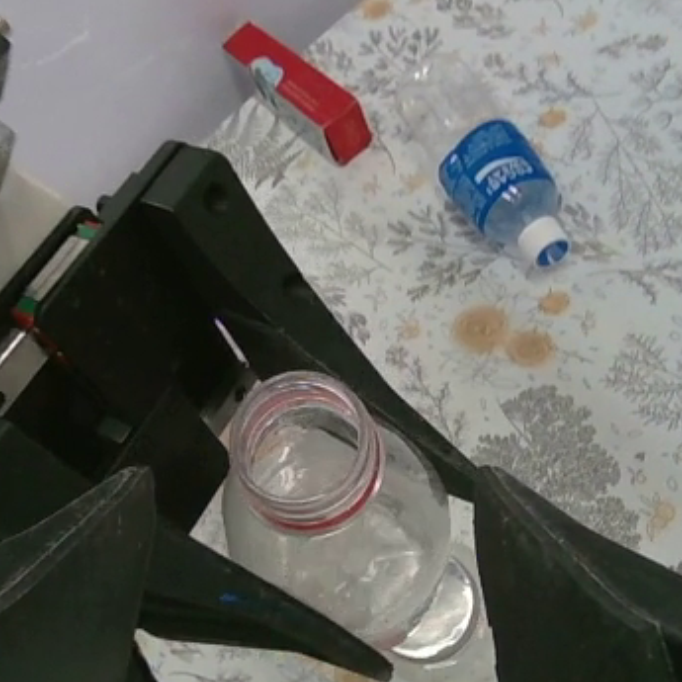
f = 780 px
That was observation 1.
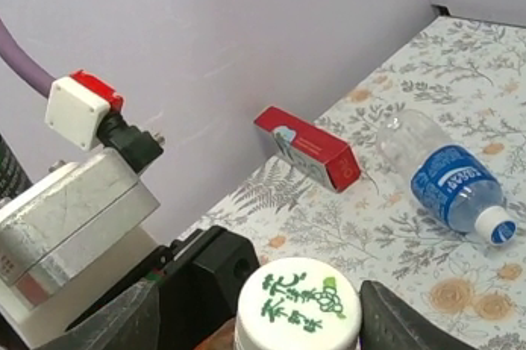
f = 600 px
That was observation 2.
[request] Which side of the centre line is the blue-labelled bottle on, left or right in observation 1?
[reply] right
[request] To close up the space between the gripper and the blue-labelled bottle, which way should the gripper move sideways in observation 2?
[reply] right
